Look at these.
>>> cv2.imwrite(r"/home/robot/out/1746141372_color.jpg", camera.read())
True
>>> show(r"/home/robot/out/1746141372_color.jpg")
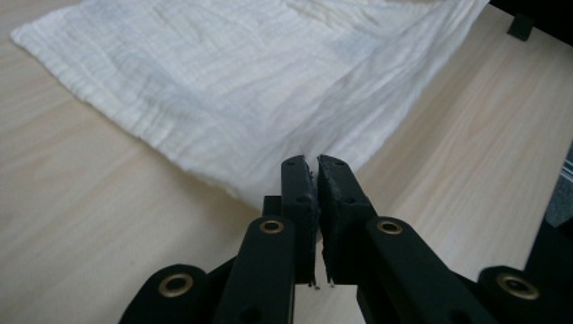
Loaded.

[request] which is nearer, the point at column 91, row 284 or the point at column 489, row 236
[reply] point at column 91, row 284
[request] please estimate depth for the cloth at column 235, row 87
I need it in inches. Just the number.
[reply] 8.7
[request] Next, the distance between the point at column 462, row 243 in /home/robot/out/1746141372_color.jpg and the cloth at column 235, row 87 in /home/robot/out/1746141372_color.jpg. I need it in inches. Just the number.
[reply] 7.4
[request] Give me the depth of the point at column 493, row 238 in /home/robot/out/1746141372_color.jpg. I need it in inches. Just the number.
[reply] 7.4
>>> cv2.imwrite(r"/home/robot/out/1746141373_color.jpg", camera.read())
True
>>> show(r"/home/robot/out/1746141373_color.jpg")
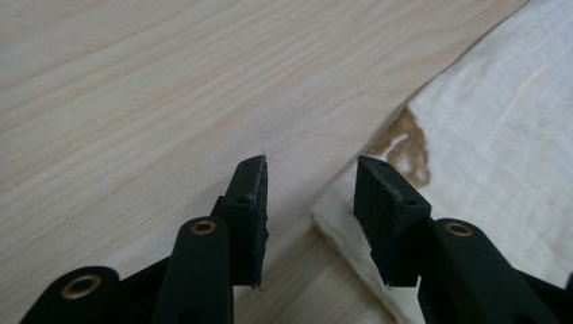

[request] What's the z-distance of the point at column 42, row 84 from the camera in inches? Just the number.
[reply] 5.6
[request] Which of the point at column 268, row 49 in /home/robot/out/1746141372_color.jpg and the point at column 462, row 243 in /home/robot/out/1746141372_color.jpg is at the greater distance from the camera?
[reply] point at column 268, row 49 in /home/robot/out/1746141372_color.jpg
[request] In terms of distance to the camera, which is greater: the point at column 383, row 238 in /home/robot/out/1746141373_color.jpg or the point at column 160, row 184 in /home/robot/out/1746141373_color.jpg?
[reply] point at column 160, row 184 in /home/robot/out/1746141373_color.jpg
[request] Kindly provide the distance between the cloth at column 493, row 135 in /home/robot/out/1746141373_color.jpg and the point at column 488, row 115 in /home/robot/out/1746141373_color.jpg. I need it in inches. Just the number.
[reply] 0.5
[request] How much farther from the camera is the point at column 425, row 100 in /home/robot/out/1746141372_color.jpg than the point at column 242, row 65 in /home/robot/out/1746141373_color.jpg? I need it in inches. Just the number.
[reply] 3.3
